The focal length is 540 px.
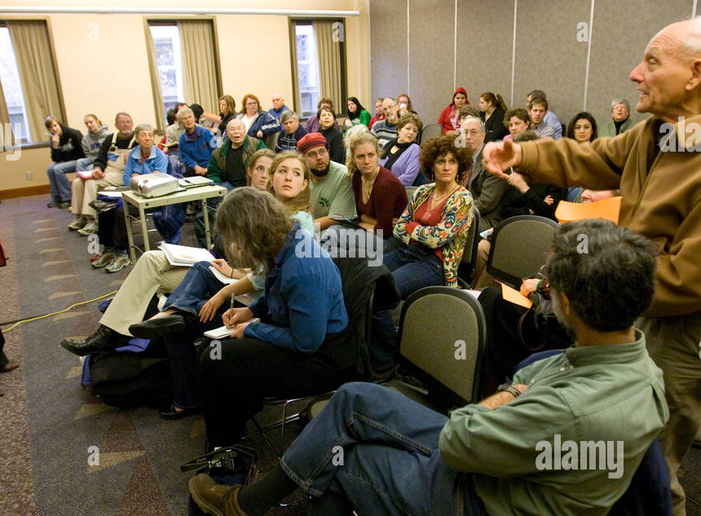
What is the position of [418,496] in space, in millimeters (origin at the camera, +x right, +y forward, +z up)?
(165, 1282, -579)

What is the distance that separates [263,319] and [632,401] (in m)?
1.57

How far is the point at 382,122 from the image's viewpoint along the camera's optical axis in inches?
305

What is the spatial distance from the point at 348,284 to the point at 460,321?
52 cm

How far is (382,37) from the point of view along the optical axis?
10.3 m

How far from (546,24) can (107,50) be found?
668cm

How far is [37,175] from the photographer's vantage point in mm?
8771

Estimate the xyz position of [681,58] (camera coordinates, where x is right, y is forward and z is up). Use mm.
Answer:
(866, 1455, 519)

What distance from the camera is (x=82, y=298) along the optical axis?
424cm

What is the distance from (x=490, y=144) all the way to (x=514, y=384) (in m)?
0.83

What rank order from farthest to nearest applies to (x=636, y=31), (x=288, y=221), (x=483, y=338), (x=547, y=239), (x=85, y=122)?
(x=85, y=122), (x=636, y=31), (x=547, y=239), (x=288, y=221), (x=483, y=338)

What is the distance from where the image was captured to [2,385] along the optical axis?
301cm

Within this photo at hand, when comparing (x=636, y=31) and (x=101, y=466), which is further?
(x=636, y=31)

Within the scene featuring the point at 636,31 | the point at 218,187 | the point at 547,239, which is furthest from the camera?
the point at 636,31

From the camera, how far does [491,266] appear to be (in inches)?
117

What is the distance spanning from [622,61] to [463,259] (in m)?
4.68

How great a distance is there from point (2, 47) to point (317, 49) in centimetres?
542

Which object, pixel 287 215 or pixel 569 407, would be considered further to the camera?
pixel 287 215

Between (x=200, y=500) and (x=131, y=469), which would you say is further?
(x=131, y=469)

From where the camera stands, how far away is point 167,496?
7.00 feet

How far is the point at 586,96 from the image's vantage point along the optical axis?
6.81 meters

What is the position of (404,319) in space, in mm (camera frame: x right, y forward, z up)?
(207, 2055, -236)

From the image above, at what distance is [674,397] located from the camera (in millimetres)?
1536
